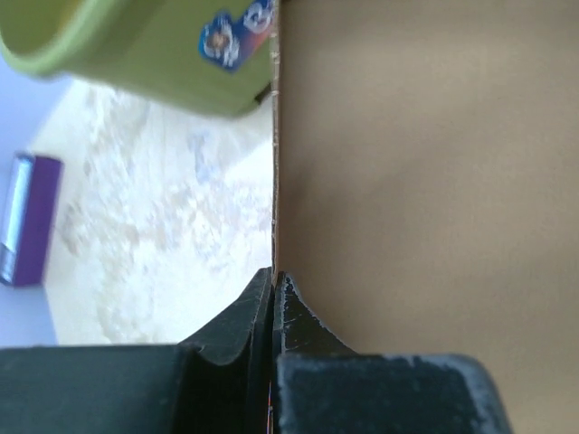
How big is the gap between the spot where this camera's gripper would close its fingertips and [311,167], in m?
0.067

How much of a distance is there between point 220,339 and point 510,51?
0.184 metres

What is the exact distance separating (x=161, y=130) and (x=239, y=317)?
35.3 centimetres

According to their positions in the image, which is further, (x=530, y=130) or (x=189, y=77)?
(x=189, y=77)

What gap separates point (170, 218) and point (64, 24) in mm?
189

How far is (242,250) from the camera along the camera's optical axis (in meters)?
0.324

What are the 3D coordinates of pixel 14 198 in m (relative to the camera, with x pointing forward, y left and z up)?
(0.489, 0.395, 0.030)

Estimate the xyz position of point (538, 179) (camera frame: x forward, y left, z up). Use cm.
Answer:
(17.3, -12.1, 2.0)

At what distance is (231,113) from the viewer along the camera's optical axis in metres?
0.307

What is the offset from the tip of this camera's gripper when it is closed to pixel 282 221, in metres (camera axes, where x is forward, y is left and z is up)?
(0.043, -0.001, 0.023)

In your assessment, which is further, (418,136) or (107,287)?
(107,287)

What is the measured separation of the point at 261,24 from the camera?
0.756 feet

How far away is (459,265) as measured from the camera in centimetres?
18.4

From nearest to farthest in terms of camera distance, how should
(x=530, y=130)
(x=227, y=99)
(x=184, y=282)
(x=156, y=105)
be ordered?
(x=530, y=130)
(x=227, y=99)
(x=184, y=282)
(x=156, y=105)

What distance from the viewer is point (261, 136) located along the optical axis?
32.1 centimetres

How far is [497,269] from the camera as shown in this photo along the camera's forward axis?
18.2 cm

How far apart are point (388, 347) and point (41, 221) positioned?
513mm

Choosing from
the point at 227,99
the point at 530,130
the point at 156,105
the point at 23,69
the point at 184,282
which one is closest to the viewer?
the point at 530,130

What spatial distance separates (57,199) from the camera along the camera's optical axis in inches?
19.90

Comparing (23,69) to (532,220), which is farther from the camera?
(23,69)

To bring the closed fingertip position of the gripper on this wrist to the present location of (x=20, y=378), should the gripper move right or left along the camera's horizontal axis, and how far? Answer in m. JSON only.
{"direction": "left", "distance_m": 0.016}

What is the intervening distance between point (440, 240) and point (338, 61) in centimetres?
10.6

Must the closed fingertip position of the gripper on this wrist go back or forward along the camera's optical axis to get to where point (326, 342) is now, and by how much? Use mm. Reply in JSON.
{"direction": "back", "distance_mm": 70}

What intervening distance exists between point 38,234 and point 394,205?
20.45 inches

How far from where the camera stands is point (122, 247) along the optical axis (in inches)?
16.43

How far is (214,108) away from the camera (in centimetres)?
29.0

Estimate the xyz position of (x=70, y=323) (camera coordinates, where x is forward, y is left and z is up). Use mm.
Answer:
(468, 302, -139)
